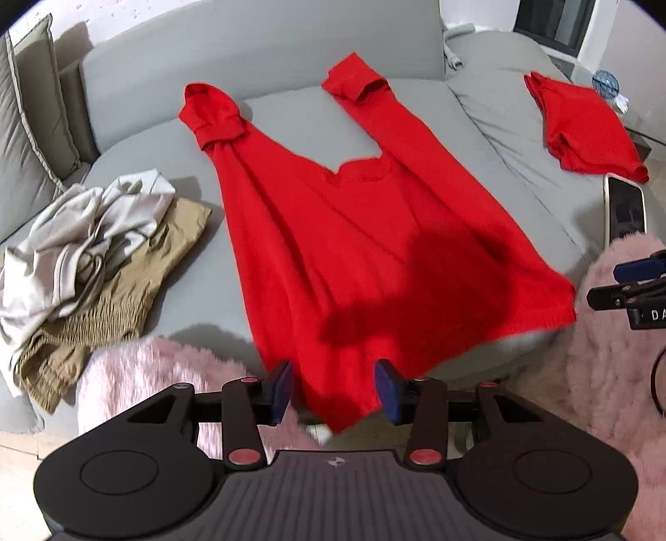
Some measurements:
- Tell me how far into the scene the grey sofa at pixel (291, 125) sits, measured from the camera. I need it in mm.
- 451 millimeters
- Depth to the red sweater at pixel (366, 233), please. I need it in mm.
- 314 millimeters
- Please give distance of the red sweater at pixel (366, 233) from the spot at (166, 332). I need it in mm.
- 228 millimeters
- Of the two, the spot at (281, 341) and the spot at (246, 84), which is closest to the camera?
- the spot at (281, 341)
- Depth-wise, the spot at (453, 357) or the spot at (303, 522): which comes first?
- the spot at (303, 522)
